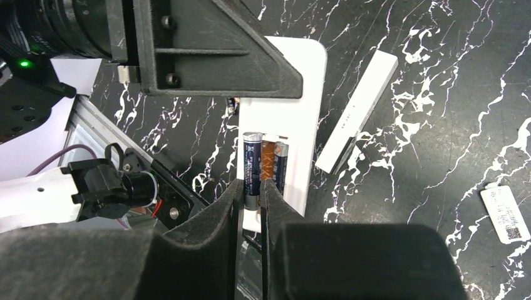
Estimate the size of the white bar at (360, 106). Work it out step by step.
True size ≈ 15.1 cm
Endpoints: (325, 171), (389, 54)
Apparent size = √((389 − 325)² + (171 − 54)²) = 133 px
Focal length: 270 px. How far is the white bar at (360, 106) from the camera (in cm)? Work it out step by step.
Distance from the camera = focal length × true size ÷ apparent size = 270 × 15.1 ÷ 133 = 30.7 cm
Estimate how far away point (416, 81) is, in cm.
31.1
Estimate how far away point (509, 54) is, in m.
0.273
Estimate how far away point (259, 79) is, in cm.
14.6
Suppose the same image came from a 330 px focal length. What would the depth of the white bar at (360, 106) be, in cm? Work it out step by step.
Distance from the camera = focal length × true size ÷ apparent size = 330 × 15.1 ÷ 133 = 37.5 cm
